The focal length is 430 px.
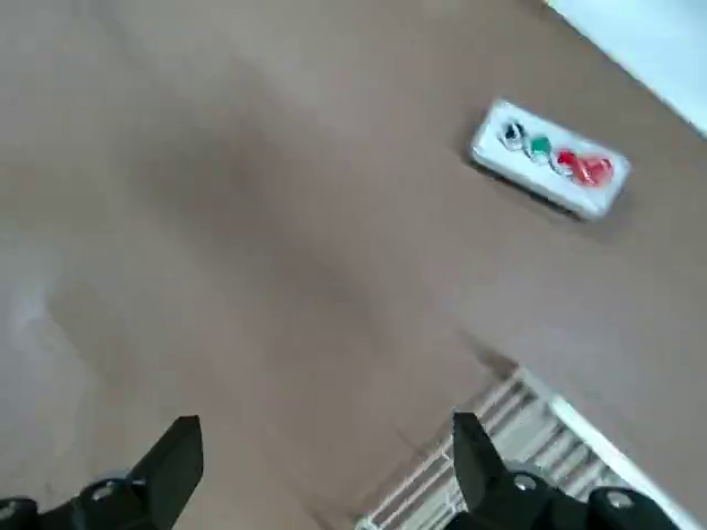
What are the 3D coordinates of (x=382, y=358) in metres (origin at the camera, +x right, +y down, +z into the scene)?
(0.039, 0.127, 0.594)

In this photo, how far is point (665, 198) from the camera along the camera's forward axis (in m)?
0.55

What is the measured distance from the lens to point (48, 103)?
0.71 meters

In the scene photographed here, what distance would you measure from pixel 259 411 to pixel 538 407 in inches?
15.13

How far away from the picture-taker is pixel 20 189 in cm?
71.3

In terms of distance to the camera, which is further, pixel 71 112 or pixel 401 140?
pixel 71 112

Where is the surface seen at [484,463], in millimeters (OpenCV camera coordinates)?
(32, 49, 107)

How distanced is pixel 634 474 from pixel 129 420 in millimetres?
706

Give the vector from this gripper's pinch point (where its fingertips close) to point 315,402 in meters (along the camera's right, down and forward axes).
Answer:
(-0.047, 0.138, 0.450)

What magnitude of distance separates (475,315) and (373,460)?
0.800 ft

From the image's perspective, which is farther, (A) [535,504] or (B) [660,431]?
(B) [660,431]

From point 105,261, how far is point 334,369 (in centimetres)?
40.5

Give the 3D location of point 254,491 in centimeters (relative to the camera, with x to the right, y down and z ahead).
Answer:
(-14.4, 32.4, 61.1)

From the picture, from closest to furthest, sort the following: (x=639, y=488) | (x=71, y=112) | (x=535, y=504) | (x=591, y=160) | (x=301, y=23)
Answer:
1. (x=535, y=504)
2. (x=591, y=160)
3. (x=639, y=488)
4. (x=301, y=23)
5. (x=71, y=112)

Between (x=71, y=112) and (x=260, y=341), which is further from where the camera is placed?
(x=71, y=112)

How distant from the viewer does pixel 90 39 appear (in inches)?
27.92

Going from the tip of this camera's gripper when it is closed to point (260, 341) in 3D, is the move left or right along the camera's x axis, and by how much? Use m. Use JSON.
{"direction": "left", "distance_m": 0.130}

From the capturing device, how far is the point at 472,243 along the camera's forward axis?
584mm

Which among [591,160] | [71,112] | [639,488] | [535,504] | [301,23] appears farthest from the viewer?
[71,112]

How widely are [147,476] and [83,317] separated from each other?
68.6 cm

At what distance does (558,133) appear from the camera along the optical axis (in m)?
0.52

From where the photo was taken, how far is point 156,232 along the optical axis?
0.67 meters

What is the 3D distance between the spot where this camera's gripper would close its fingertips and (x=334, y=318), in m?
0.45

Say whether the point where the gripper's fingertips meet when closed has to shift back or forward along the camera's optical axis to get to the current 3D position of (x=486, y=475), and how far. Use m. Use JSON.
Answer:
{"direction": "back", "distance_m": 0.051}

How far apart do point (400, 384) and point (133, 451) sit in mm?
421

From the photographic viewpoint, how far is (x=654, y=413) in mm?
533

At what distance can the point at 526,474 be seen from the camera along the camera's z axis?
0.320ft
